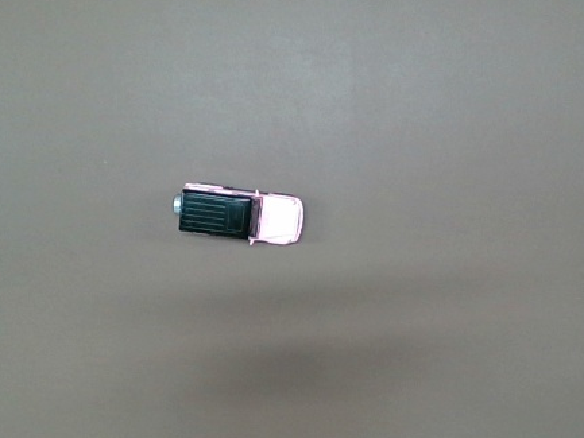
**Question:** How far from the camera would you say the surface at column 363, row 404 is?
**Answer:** The surface at column 363, row 404 sits about 0.59 m away.

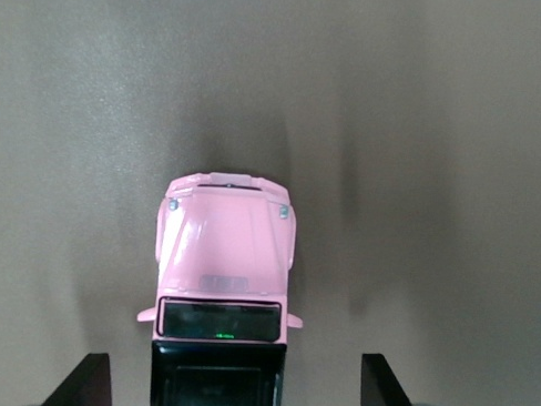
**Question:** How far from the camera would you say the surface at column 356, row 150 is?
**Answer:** The surface at column 356, row 150 sits about 0.18 m away.

